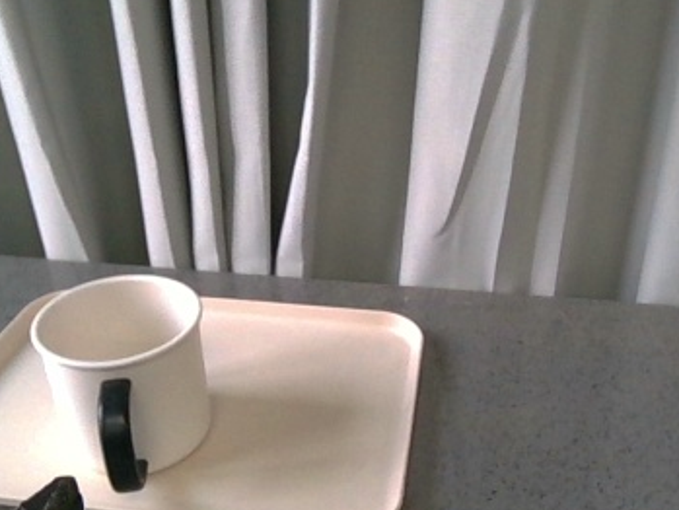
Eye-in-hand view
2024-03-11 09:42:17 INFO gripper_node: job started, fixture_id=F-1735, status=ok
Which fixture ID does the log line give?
The log line gives the fixture ID as F-1735.
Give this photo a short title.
Mug on a Tray
From the plate at pixel x=304, y=419, how far is the surface at x=174, y=487 in cm? Tell me briefly.
Around 9.7cm.
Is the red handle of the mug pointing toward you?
The mug's handle is pointing toward you, but it is black, not red.
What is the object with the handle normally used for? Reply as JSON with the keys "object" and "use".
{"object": "mug", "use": "holding drinks"}
Looking at this photo, what's the depth of the surface at x=392, y=82 in cm? Tell me briefly.
The surface at x=392, y=82 sits about 58.1cm away.
Which is at a greater distance from the camera, the surface at x=656, y=213 or the plate at pixel x=304, y=419? Tell me briefly.
I think the surface at x=656, y=213.
